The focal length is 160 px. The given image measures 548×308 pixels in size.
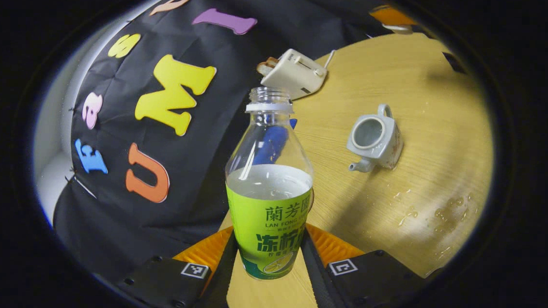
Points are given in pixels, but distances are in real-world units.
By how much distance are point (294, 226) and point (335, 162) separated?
8.75 inches

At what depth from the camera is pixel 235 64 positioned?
512 mm

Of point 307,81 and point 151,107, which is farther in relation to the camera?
point 151,107

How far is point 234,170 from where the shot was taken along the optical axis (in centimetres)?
9.2

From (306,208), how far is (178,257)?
10.0 centimetres

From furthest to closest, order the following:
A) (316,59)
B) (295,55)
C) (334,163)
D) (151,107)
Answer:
(316,59)
(151,107)
(295,55)
(334,163)

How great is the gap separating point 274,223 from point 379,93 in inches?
13.30

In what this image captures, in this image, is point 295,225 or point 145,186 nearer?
point 295,225

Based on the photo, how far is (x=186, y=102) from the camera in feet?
1.682

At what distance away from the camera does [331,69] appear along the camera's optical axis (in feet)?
1.518

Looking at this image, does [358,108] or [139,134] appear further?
[139,134]

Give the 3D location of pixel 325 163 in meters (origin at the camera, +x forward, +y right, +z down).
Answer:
(0.307, 0.109, 0.021)

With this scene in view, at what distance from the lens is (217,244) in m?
0.094

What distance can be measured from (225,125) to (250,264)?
1.839 ft

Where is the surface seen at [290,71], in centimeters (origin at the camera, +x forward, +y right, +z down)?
(38.0, 5.1, -26.8)

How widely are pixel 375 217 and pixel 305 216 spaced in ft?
0.471

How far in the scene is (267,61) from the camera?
1.713 ft

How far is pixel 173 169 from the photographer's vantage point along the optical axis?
1.812ft

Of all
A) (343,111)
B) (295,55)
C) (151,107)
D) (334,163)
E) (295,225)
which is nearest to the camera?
(295,225)

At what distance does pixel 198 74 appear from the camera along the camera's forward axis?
19.26 inches

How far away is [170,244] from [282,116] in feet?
3.037

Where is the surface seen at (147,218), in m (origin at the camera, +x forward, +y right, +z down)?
(0.533, -0.672, 0.378)

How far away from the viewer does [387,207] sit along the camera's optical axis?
0.507ft
